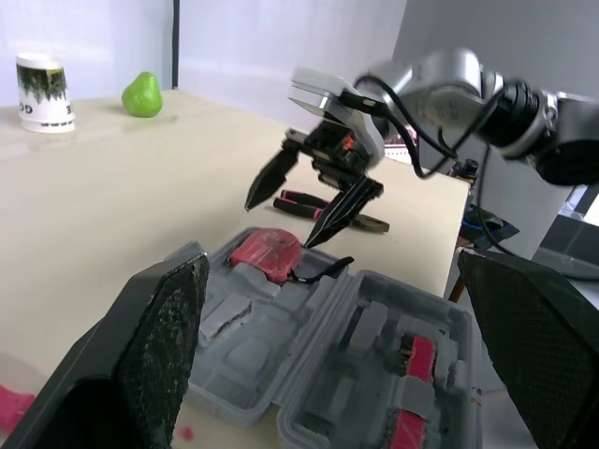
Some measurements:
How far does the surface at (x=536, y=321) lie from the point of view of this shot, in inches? 2.8 inches, roughly.
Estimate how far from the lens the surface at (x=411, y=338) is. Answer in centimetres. Estimated at 29.6 centimetres.
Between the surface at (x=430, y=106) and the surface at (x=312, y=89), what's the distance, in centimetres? They're about 11.4 centimetres apart.
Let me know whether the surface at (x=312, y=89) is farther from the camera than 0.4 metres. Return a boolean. false
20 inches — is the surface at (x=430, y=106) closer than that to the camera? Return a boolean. true
